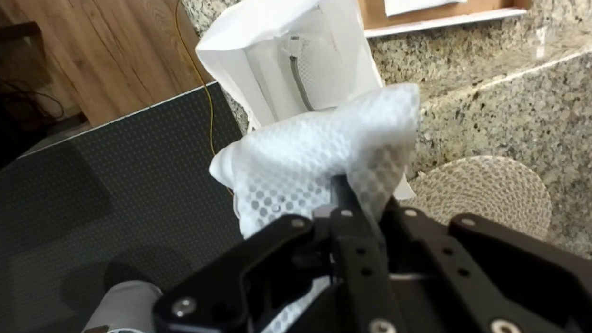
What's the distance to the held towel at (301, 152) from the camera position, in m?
0.17 m
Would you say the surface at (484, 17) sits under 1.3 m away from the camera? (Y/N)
Y
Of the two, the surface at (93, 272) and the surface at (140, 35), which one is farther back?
the surface at (93, 272)
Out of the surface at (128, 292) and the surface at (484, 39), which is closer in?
the surface at (484, 39)
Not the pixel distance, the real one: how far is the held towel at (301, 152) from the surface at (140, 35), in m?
1.35 m
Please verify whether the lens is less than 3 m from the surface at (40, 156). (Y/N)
Y
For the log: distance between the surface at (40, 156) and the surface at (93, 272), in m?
0.61 m
